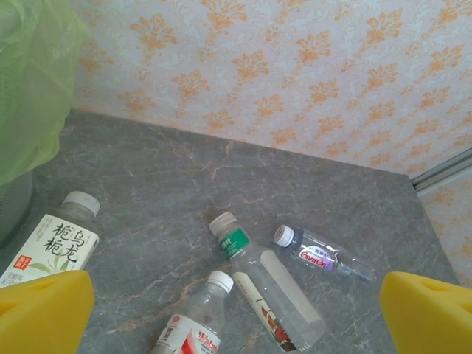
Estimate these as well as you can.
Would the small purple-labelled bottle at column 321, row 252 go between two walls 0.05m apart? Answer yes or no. yes
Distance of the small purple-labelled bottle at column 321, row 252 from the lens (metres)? 0.452m
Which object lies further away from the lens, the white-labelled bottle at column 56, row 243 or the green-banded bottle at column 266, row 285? the green-banded bottle
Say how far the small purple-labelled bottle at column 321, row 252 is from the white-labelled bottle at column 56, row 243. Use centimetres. 36.0cm
